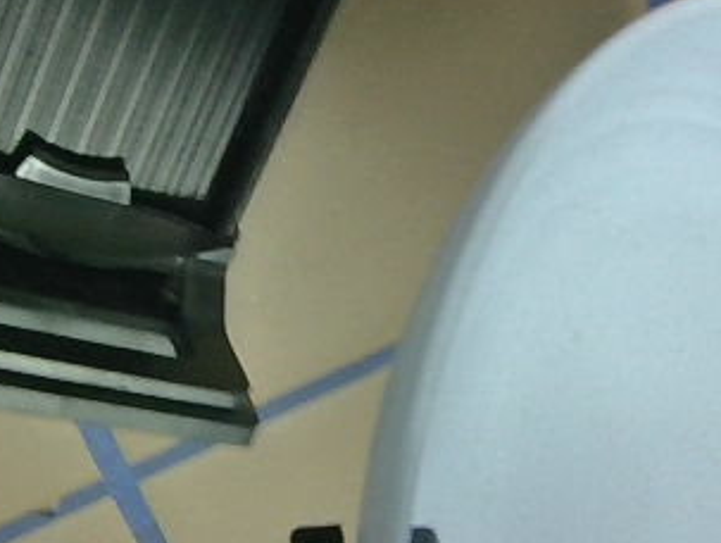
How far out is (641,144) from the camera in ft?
0.607

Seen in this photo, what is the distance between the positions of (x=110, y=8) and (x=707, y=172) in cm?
17.8

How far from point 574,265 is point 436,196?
0.216m

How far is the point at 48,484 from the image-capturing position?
38.6cm

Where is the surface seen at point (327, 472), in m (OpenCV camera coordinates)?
(-0.013, 0.079, 0.440)

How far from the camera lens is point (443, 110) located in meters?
0.381

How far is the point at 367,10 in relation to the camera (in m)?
0.351

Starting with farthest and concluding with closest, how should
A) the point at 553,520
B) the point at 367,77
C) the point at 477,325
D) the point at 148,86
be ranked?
the point at 367,77
the point at 148,86
the point at 553,520
the point at 477,325

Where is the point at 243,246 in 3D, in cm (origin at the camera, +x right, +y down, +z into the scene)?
(-4.0, -0.9, 37.4)

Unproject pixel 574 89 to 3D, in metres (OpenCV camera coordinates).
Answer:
(0.032, -0.028, 0.168)

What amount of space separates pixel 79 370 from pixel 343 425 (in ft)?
0.540

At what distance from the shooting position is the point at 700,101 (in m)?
0.190

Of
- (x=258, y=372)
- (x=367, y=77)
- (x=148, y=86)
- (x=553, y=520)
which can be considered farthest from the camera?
(x=258, y=372)

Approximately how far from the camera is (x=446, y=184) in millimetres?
396

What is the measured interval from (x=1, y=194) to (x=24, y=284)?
0.095ft

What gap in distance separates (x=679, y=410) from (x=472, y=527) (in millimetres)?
49

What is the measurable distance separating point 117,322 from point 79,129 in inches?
2.31

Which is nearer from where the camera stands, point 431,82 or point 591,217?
point 591,217

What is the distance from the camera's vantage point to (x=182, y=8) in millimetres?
312

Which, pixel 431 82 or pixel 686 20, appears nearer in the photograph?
pixel 686 20

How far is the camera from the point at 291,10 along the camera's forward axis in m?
0.326

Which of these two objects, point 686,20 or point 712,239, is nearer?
point 686,20

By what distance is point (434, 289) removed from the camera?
152 mm
